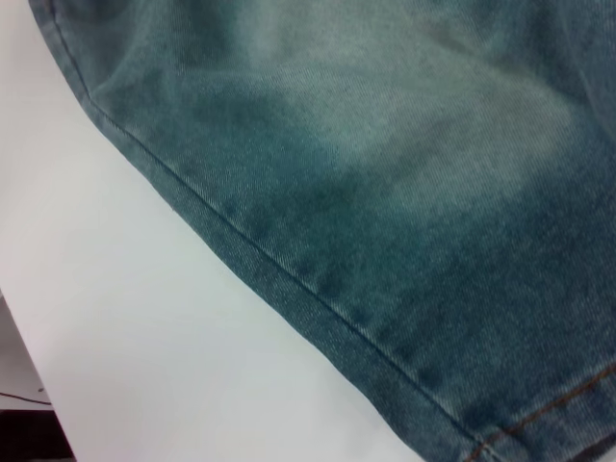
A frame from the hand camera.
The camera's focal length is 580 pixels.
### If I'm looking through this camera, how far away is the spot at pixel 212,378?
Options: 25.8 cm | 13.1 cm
25.8 cm

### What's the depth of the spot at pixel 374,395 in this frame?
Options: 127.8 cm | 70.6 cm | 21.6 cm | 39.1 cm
21.6 cm

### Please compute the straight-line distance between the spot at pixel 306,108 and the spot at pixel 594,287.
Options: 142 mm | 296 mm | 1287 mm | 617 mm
142 mm

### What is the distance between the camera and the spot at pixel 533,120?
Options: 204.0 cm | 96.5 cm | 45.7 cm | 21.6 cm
21.6 cm

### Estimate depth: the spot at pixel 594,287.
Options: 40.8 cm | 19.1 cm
19.1 cm

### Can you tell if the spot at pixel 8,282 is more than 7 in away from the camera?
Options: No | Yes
Yes

